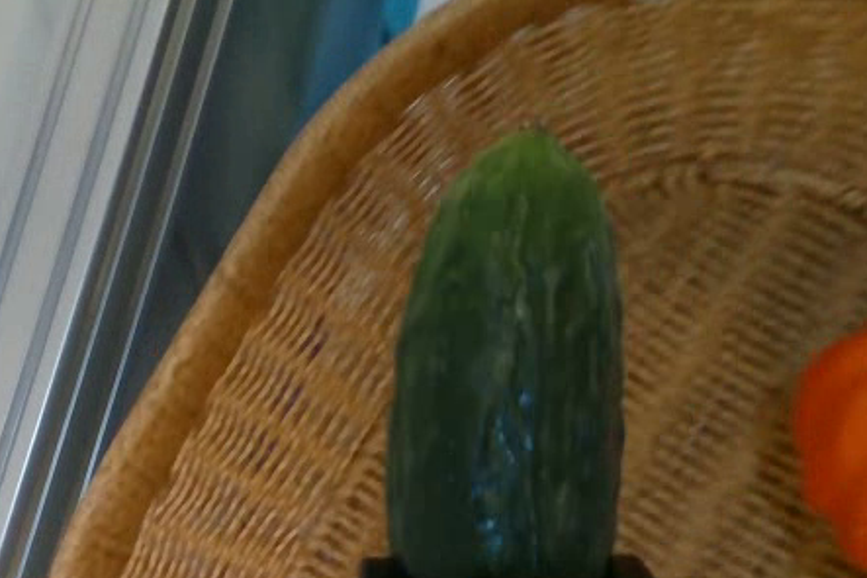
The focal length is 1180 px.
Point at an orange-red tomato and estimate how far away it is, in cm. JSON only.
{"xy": [852, 418], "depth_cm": 29.3}
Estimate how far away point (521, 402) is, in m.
0.158
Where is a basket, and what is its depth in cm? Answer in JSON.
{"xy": [729, 85], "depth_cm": 37.0}
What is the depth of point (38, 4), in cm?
51.4
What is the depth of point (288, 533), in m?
0.400
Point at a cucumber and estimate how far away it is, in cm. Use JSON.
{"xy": [507, 400], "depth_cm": 15.9}
